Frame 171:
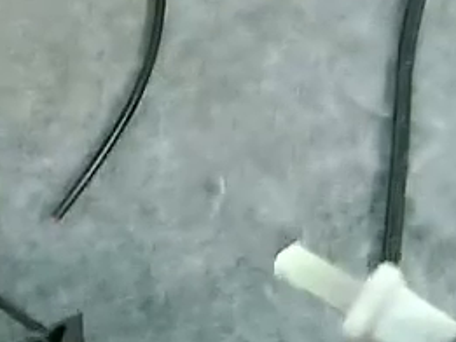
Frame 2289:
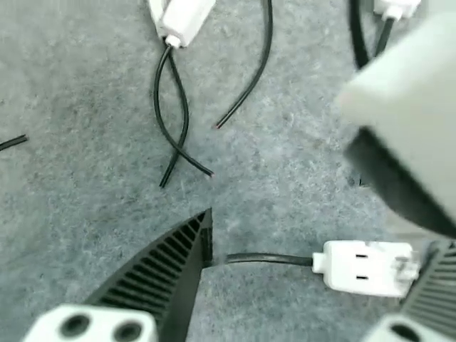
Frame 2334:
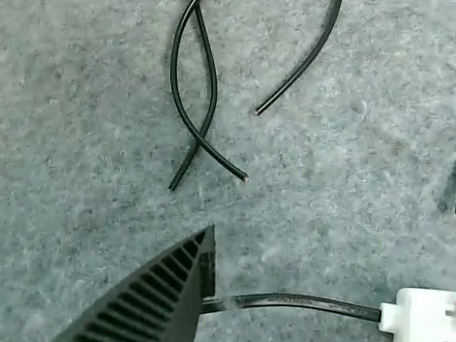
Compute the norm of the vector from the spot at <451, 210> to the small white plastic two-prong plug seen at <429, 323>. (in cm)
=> Looks like 5.5 cm.
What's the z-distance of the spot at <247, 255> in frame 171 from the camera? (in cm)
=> About 24.5 cm.
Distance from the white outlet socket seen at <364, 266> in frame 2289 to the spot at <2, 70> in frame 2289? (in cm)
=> Somewhere around 32.9 cm.
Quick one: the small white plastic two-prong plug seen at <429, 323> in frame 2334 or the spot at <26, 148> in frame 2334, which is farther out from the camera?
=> The more distant is the spot at <26, 148> in frame 2334.
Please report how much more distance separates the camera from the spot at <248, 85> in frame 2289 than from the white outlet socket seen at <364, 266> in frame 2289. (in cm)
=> Roughly 6.3 cm.
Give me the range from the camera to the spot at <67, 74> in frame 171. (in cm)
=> Close to 26.2 cm.
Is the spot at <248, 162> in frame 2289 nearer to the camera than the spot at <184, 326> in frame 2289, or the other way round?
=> The spot at <184, 326> in frame 2289 is nearer.
